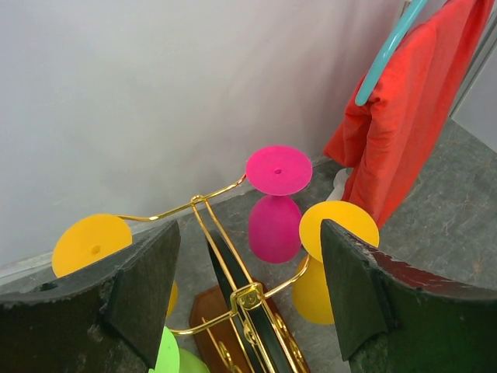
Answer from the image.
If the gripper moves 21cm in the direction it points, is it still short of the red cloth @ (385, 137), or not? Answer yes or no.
No.
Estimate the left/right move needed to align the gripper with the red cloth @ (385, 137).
That's 14.5cm to the right.
